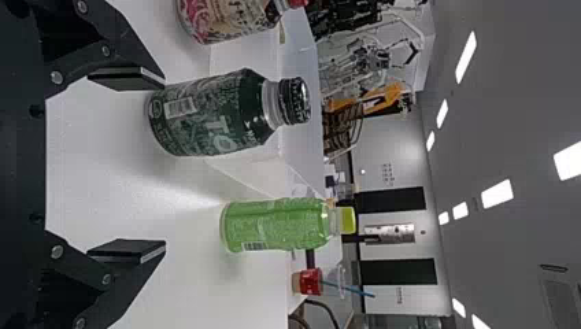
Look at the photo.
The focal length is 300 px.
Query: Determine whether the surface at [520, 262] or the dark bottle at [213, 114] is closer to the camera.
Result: dark bottle at [213, 114]
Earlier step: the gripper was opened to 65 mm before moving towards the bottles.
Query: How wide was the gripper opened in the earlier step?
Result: The gripper was opened to 65 mm.
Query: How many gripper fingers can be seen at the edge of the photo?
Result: There are two gripper fingers.
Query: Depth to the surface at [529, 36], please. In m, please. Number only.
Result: 3.28
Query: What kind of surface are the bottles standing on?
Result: They are standing on a white tabletop.
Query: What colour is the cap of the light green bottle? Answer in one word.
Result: Yellow
